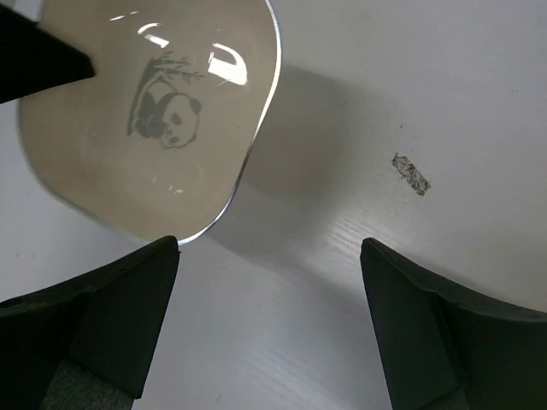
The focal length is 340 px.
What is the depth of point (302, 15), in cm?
26.4
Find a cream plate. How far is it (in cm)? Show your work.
Position in the image: (143, 144)
Opposite edges: (20, 121), (261, 121)
Size in the image = 261 − 20 = 241 px
True size ≈ 13.3 cm
Depth = focal length × true size / size in the image = 340 × 13.3 / 241 = 18.8 cm
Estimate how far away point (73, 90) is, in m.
0.201
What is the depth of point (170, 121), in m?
0.203
